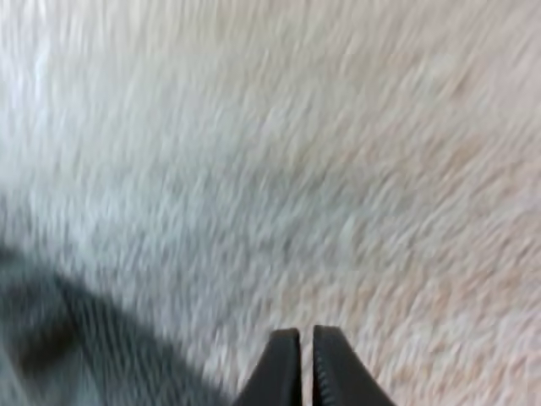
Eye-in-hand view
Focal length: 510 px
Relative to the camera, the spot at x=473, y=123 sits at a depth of 14.9 cm.
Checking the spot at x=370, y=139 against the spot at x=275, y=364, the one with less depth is the spot at x=275, y=364.
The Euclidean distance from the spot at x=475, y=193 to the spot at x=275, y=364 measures 9.4 cm.
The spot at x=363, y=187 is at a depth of 15.2 cm.
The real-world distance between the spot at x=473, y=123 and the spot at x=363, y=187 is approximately 3.6 cm.
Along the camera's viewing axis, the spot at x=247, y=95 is 15.3 cm out.
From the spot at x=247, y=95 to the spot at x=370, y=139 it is 3.9 cm.
